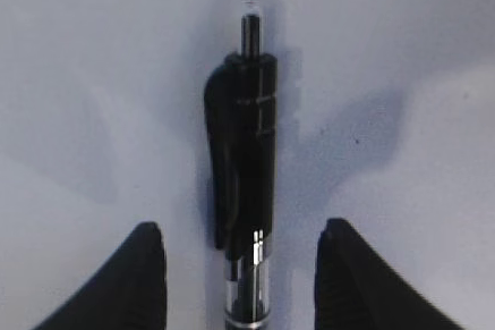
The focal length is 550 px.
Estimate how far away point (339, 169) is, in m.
0.135
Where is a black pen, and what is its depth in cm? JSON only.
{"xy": [247, 143], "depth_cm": 12.1}
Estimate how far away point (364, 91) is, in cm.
12.8
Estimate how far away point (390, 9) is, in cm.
12.2
